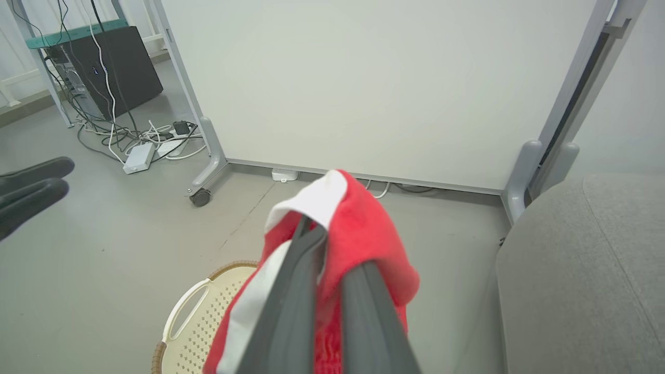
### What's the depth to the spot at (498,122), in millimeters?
approximately 597mm

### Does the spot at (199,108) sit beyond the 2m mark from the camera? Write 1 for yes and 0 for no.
0

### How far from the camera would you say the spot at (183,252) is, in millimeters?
approximately 718mm

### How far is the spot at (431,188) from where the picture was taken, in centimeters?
approximately 85.3cm

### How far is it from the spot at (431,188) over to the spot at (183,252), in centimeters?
approximately 79.5cm

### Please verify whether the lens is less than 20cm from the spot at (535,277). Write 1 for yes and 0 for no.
0

